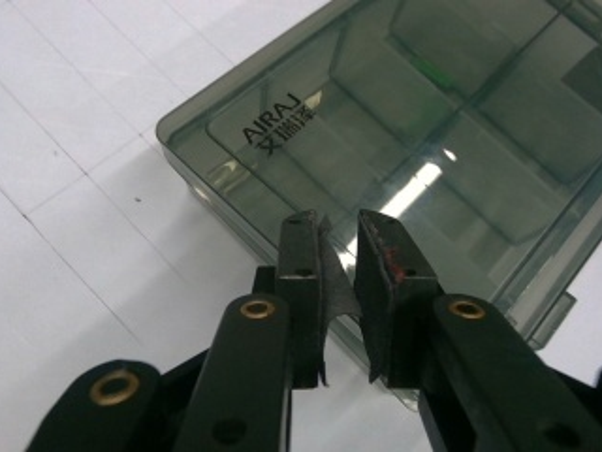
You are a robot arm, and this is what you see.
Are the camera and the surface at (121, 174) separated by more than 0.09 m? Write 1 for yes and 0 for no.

1

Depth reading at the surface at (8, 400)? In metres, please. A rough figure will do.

Approximately 0.15 m.

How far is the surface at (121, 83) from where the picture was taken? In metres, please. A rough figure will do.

Approximately 0.20 m.

